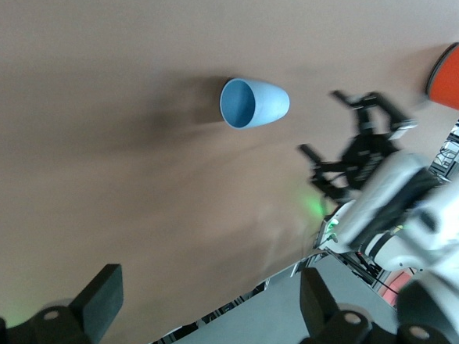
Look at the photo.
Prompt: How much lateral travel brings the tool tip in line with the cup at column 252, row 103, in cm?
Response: right by 4.4 cm

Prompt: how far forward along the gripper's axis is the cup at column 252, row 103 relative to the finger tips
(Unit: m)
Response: 0.341 m

